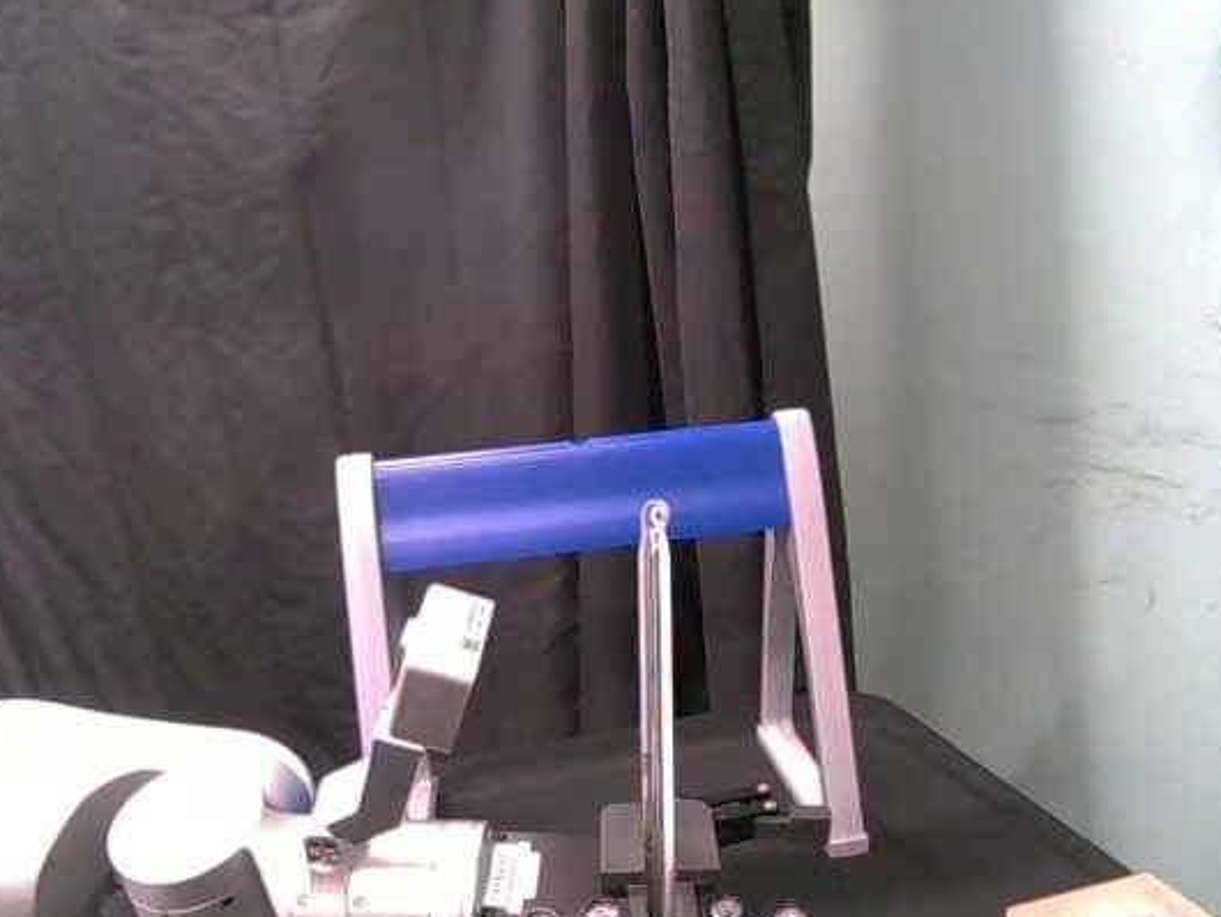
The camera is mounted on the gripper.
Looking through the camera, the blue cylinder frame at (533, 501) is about five hundred sixty-five millimetres away.
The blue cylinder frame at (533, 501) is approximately sixty-six millimetres in width.
